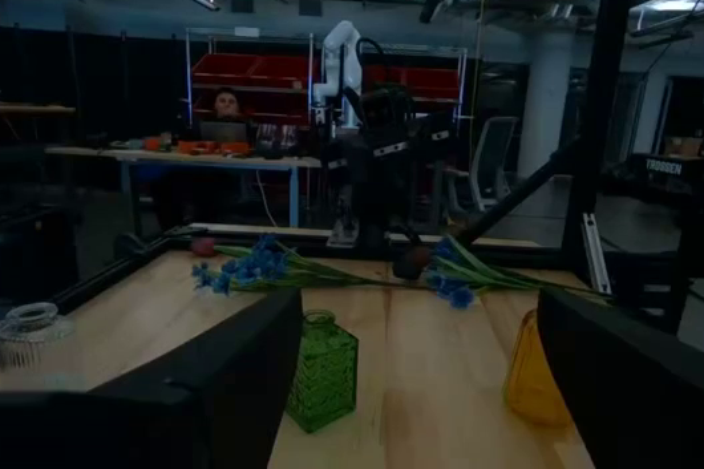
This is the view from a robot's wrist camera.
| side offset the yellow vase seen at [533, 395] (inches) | right by 4.6 |
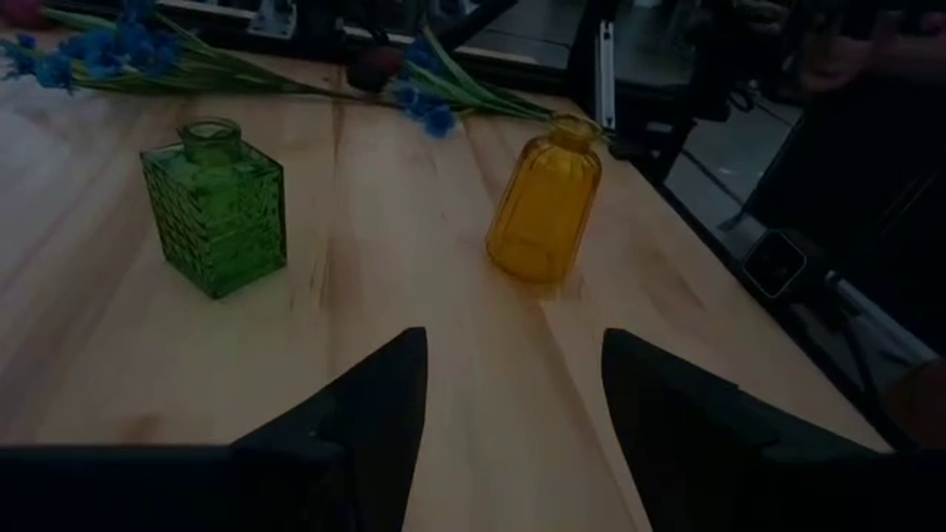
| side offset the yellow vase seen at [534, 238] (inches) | right by 1.1 |
